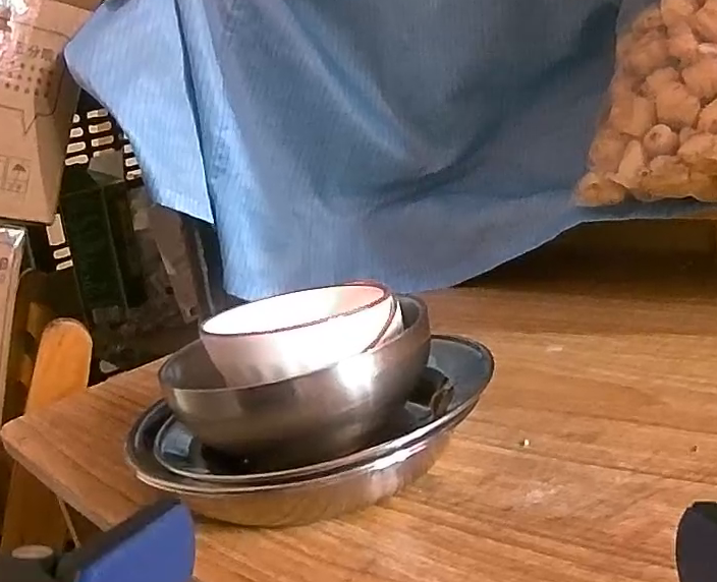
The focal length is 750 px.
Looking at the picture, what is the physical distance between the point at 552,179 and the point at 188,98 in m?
0.29

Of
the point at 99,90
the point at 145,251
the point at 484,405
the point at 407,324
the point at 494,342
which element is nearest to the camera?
the point at 407,324

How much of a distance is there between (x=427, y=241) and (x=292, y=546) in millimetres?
367

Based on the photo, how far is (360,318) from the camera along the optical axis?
308mm

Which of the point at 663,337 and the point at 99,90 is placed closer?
the point at 663,337

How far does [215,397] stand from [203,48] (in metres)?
0.35

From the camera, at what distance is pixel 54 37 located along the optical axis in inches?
22.86

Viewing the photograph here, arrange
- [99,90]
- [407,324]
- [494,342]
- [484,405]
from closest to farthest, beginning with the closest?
[407,324] → [484,405] → [494,342] → [99,90]

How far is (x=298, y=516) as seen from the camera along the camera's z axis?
11.06 inches

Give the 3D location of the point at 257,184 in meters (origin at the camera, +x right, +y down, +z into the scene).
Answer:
(-0.082, -0.085, 0.600)

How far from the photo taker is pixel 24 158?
583mm

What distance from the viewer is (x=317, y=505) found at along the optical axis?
0.28m

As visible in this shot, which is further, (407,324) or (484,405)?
(484,405)

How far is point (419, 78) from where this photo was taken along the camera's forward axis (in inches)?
23.14

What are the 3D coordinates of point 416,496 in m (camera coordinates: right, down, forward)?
(0.022, 0.082, 0.293)

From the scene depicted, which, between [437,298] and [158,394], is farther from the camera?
[437,298]

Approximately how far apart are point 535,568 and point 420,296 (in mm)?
377

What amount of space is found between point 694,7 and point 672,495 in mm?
304

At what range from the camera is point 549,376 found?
15.18 inches

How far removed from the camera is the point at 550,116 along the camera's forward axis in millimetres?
580

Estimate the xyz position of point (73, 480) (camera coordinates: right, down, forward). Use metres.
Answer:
(-0.149, 0.096, 0.364)

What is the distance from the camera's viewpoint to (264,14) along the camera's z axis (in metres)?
0.58

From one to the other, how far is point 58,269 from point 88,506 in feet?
2.15
